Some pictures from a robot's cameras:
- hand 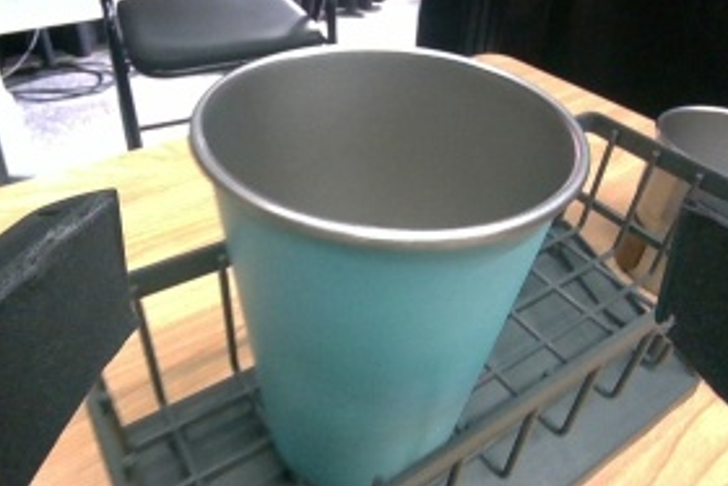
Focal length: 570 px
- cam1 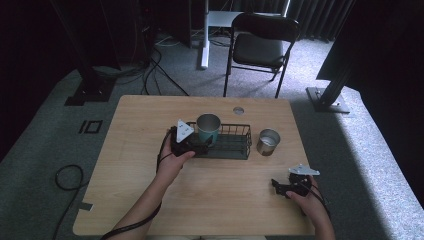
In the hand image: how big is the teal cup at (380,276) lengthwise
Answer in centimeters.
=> I'd guess 10.2 centimeters.
